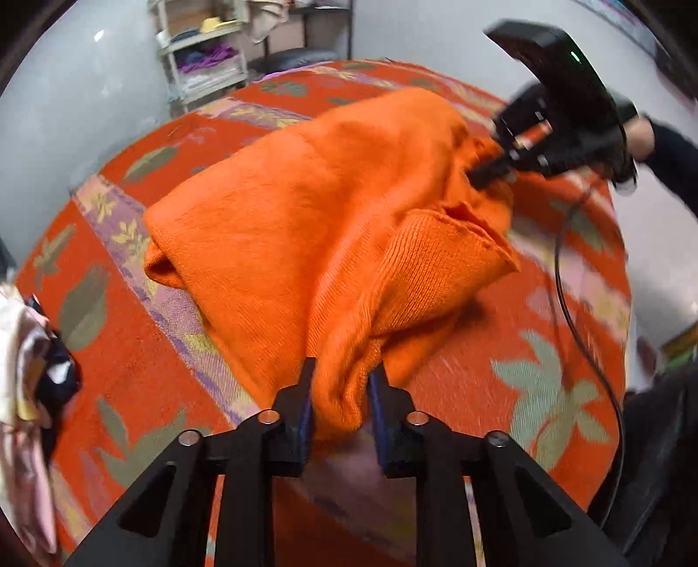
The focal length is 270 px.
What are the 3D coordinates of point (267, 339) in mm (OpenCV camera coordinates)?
(-34, 18, 111)

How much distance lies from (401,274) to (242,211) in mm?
82

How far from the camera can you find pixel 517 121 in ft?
0.568

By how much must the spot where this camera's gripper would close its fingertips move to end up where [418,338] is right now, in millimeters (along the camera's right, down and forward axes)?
(39, -13, 7)

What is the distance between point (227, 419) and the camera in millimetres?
133

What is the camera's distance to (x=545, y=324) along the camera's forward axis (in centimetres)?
16.3

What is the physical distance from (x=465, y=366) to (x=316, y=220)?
12.2cm

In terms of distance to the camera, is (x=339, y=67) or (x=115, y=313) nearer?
(x=115, y=313)

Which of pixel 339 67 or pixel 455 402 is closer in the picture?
pixel 455 402

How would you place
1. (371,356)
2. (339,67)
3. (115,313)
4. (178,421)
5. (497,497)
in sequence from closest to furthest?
1. (497,497)
2. (371,356)
3. (178,421)
4. (115,313)
5. (339,67)

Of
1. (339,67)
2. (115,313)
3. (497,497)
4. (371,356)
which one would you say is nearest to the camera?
(497,497)

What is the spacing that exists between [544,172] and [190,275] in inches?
9.55

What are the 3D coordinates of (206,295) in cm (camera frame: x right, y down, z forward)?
(-6.4, -0.1, 11.1)

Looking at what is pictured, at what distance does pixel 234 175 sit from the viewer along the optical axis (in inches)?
5.02

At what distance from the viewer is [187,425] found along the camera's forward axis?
0.420 feet

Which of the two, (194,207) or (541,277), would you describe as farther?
(541,277)

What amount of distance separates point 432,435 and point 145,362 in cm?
18.0

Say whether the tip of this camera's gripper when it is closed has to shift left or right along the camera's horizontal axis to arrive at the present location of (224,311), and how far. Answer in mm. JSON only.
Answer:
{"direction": "left", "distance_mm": 54}

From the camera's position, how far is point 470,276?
0.375 feet

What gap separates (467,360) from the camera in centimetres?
15.2

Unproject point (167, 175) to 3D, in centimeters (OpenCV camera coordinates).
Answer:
(-20.6, -14.1, 23.8)

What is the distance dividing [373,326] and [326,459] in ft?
0.259

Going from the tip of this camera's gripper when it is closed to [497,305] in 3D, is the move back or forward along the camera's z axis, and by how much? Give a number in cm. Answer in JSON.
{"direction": "forward", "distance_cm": 4.0}

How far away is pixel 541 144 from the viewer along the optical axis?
0.144 m

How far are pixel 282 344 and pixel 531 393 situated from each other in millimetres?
160

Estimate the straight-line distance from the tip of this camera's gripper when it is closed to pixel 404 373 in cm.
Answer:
3.2

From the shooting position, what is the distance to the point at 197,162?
0.247 m
